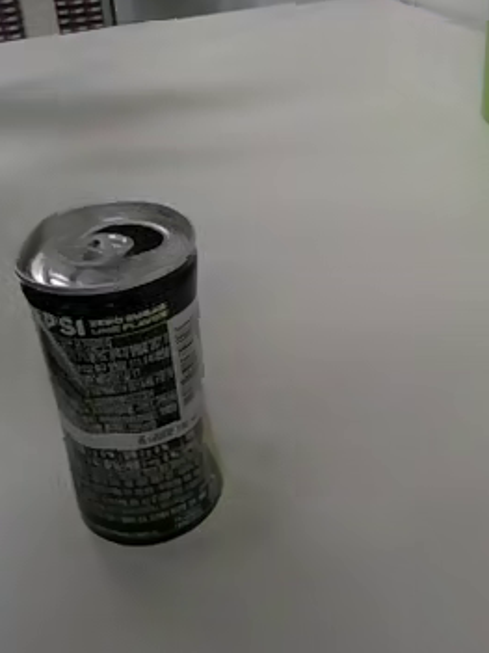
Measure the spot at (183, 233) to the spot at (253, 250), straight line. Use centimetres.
My estimate is 19.4 centimetres.

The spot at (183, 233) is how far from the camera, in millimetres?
The spot at (183, 233) sits about 216 millimetres away.

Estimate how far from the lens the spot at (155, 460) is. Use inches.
Its depth is about 8.9 inches.

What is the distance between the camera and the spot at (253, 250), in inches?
Roughly 16.1 inches from the viewpoint.

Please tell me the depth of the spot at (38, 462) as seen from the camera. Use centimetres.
Roughly 28.2 centimetres.

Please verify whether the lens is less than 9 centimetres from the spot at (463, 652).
nope

